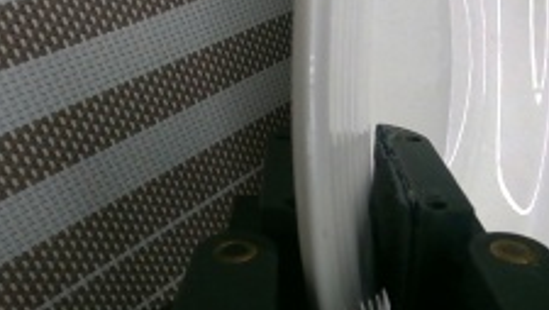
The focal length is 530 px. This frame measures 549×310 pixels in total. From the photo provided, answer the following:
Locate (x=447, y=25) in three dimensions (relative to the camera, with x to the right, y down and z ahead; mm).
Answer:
(60, -45, 178)

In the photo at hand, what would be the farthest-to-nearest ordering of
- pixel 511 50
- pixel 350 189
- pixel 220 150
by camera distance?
pixel 511 50 > pixel 220 150 > pixel 350 189

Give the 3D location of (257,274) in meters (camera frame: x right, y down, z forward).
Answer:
(-0.002, 0.014, 0.065)

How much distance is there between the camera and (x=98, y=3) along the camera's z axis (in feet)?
0.366

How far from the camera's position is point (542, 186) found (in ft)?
0.659

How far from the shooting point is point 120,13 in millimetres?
114

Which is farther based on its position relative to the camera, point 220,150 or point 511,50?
point 511,50

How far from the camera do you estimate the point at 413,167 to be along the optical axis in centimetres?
8.4

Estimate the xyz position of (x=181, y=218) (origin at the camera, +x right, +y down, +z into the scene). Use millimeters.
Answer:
(-21, 15, 125)

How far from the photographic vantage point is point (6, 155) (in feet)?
0.335

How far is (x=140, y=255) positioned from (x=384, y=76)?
0.284 feet

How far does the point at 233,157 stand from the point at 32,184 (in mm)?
47

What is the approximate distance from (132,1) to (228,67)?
0.090 feet

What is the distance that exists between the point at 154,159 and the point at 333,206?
58 mm

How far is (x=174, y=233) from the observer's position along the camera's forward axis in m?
0.124

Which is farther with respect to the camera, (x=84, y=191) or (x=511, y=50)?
(x=511, y=50)

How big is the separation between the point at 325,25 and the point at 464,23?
13.0cm

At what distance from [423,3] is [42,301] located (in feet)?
0.443

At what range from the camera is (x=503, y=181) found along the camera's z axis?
0.197 m

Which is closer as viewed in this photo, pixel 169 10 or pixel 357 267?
pixel 357 267

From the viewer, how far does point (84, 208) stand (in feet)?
0.364

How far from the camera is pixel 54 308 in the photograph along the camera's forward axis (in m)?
0.109

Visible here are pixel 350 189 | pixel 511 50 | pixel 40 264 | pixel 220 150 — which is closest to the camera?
pixel 350 189
